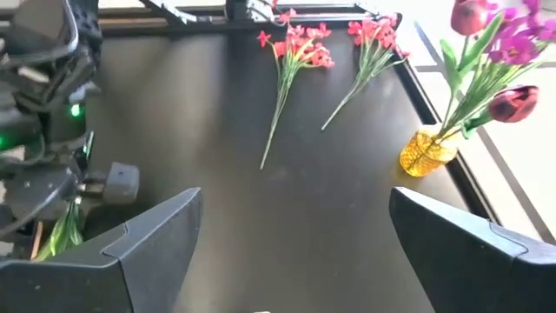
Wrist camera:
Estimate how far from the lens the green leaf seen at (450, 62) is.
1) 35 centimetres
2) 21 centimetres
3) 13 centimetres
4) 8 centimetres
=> 1)
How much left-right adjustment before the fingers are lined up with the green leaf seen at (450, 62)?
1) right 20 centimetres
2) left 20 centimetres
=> 1)
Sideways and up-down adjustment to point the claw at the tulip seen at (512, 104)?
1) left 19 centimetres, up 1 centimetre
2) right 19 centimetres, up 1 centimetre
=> 2)
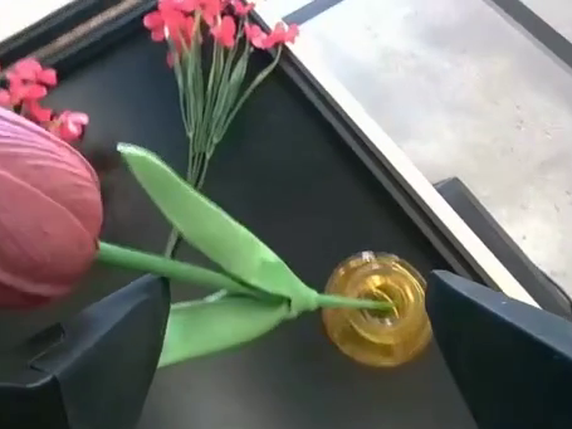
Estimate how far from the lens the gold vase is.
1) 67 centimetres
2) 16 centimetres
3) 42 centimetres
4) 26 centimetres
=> 4)
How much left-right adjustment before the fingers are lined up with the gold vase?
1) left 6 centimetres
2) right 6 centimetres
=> 2)
